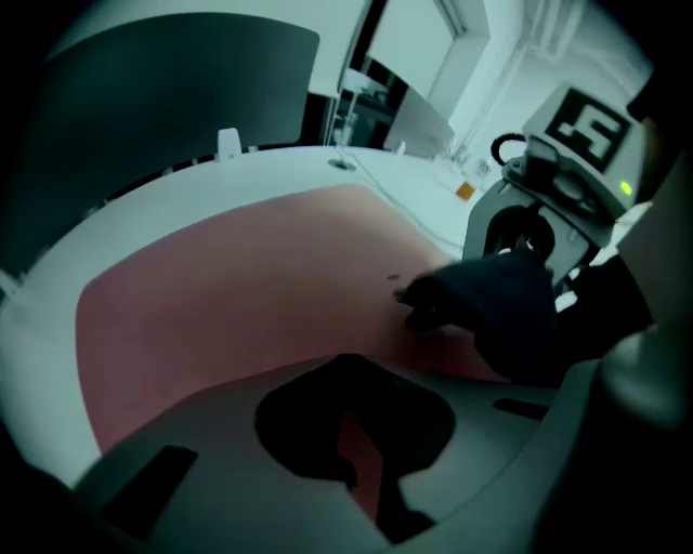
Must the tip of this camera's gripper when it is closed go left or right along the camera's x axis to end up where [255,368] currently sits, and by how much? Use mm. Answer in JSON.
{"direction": "left", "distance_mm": 68}

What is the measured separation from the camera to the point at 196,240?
123 millimetres

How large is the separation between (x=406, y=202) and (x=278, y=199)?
0.236 m

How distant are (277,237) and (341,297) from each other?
0.289 ft

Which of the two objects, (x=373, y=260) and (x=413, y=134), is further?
(x=413, y=134)

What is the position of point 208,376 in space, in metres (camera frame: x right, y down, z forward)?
(-0.088, 0.063, 0.076)

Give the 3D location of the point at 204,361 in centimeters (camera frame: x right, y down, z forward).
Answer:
(-9.2, 5.6, 8.0)

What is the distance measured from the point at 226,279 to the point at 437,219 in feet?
1.213

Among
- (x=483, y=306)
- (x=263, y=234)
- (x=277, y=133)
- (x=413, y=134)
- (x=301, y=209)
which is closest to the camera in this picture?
(x=483, y=306)

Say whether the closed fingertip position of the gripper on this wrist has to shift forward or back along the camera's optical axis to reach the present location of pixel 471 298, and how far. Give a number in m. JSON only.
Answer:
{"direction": "back", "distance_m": 0.036}

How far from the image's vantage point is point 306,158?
11.10 inches

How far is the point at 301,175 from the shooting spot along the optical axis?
240 mm

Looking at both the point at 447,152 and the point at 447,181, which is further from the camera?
the point at 447,152

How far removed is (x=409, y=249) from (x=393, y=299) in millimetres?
90

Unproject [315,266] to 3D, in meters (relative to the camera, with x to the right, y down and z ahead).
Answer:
(-0.028, -0.010, 0.151)

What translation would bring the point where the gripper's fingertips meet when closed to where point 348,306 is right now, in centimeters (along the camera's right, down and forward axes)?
(-0.6, -2.8, 2.9)

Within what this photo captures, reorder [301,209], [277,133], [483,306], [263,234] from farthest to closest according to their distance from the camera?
[277,133] > [301,209] > [263,234] > [483,306]

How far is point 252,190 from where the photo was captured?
188mm

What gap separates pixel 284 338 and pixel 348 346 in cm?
4.8

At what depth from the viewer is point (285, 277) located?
135 mm

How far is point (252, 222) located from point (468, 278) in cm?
19.4

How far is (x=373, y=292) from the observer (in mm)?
155

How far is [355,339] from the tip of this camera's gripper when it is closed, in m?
0.016

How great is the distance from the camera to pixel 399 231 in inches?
8.98

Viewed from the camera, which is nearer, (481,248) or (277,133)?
(481,248)

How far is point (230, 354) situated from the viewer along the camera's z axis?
0.294 feet

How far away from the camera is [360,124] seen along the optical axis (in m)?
0.571
